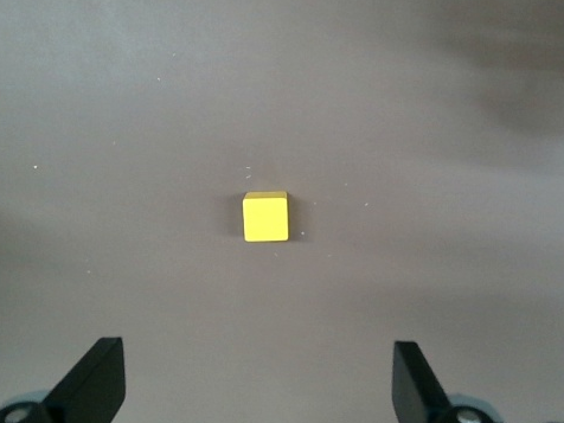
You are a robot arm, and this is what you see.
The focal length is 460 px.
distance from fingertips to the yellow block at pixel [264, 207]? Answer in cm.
35.3 centimeters
